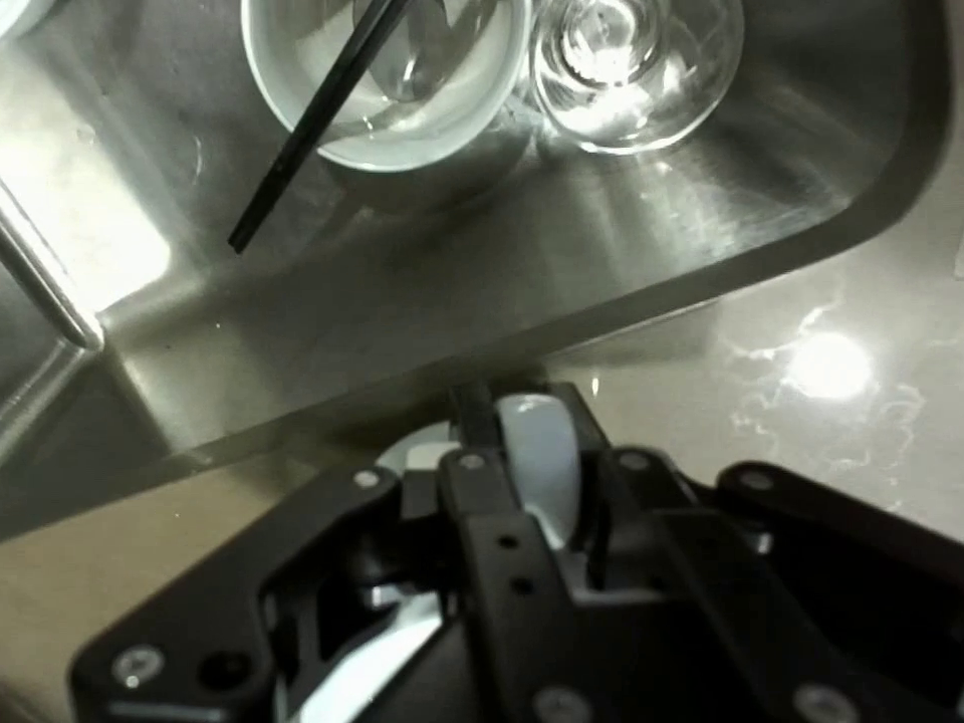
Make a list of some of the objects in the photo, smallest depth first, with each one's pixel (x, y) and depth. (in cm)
black chopstick: [331, 94], 28.2 cm
clear glass: [614, 76], 33.8 cm
metal spoon: [411, 65], 34.4 cm

